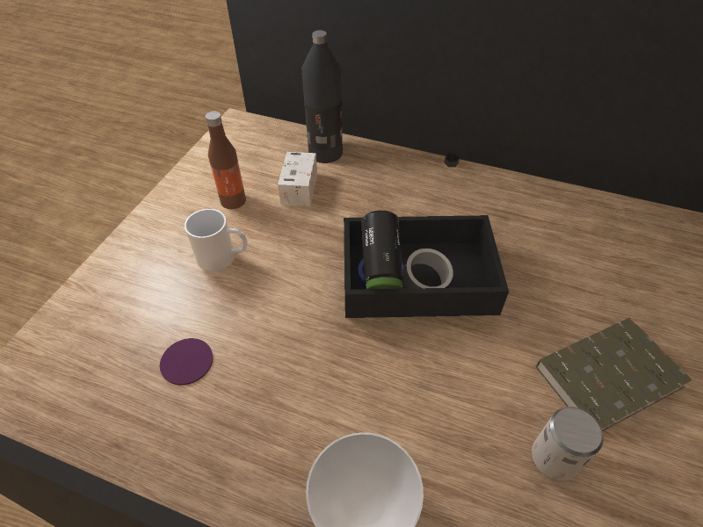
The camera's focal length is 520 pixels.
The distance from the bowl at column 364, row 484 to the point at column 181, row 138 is 211.5 centimeters.
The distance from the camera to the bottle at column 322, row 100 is 117.1 centimeters.
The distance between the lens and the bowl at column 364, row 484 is 79.1 centimeters.
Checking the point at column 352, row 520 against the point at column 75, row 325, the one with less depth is the point at column 352, row 520.
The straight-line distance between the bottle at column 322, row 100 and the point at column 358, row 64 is 23.5 centimeters.
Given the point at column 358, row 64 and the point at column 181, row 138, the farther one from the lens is the point at column 181, row 138.
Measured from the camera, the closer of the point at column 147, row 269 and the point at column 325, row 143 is the point at column 147, row 269.
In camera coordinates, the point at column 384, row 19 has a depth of 122.6 centimeters.
